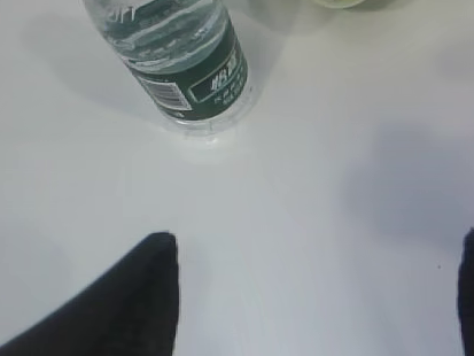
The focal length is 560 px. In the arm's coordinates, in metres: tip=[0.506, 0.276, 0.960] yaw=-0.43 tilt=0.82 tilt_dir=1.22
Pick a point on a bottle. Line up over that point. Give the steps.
Bottle: pixel (152, 0)
Going straight down, the gripper lands at: (341, 342)
Error right in the picture ≈ -0.074 m
Error up in the picture ≈ 0.125 m
Picture right, in the arm's axes = (cos(yaw), sin(yaw)) = (cos(-0.43), sin(-0.43)) = (0.909, -0.417)
Picture up, in the arm's axes = (-sin(yaw), cos(yaw)) = (0.417, 0.909)
Move = error right × picture right + error up × picture up = -0.074 × (0.909, -0.417) + 0.125 × (0.417, 0.909) = (-0.015, 0.144) m
New position = tip + move = (0.506, 0.276) + (-0.015, 0.144) = (0.491, 0.420) m
Distance to move = √((-0.015)² + 0.144²) = 0.145 m
Lined up to begin with (within 0.02 m)? 0.145 ≥ 0.02, so no
